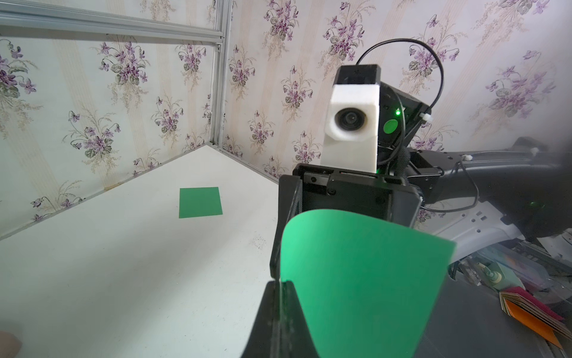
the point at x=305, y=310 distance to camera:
10.4 cm
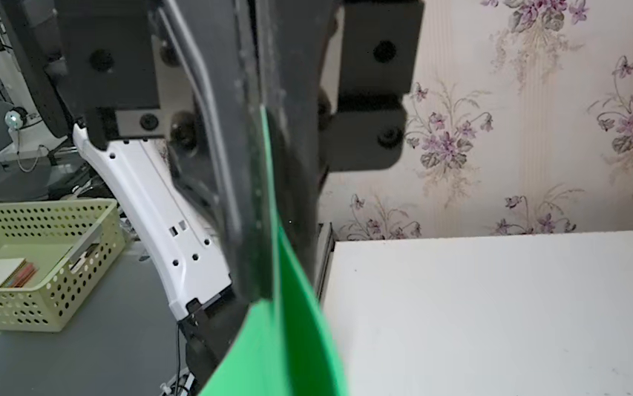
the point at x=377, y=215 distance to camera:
78.3 cm
